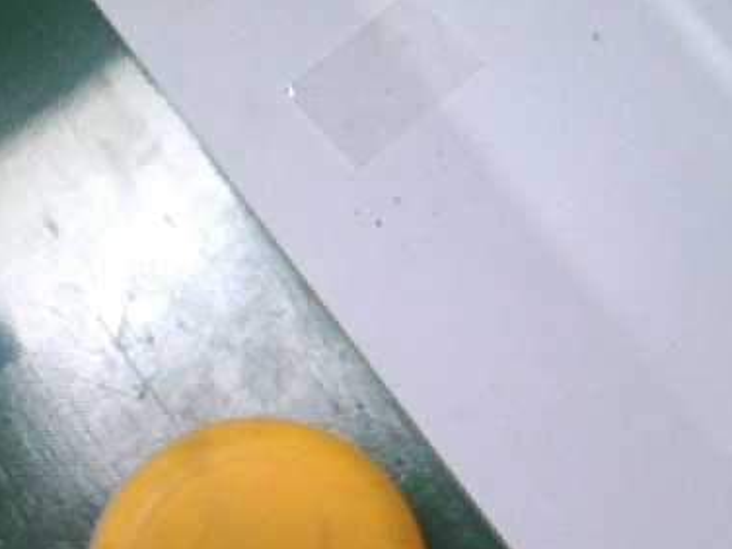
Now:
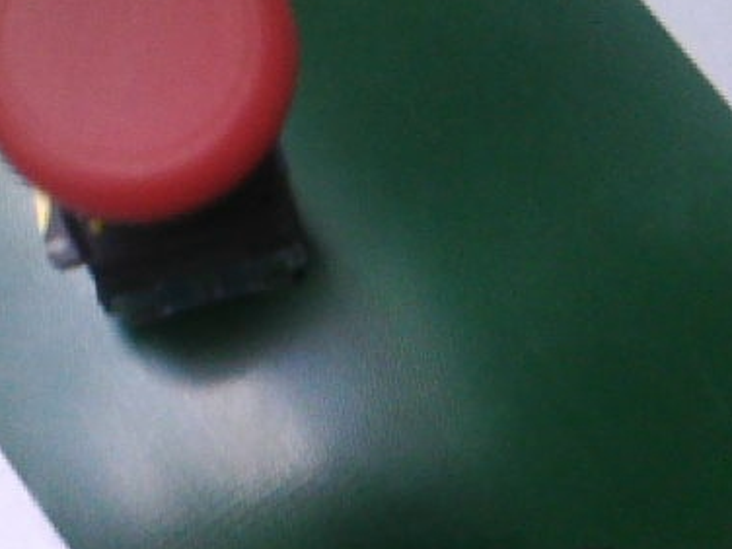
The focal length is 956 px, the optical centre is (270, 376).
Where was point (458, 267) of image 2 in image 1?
out of view
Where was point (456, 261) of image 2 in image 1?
out of view
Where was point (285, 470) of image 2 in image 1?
out of view
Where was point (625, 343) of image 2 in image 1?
out of view
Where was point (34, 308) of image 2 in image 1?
out of view
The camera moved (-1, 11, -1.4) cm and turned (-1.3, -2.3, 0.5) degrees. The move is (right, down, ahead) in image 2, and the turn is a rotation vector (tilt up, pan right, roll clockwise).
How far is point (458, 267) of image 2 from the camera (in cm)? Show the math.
In image 1: out of view, so can't triangulate
Depth by eye ~ 18.1 cm
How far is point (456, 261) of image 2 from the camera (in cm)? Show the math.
In image 1: out of view, so can't triangulate
Depth by eye ~ 18.1 cm
